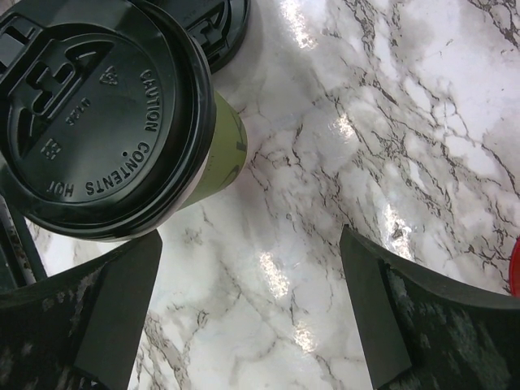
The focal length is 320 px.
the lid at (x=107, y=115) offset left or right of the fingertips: 0.045 m left.
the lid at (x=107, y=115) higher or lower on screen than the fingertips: Higher.
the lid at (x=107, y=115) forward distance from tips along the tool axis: 0.008 m.
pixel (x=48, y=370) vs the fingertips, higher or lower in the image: Lower.
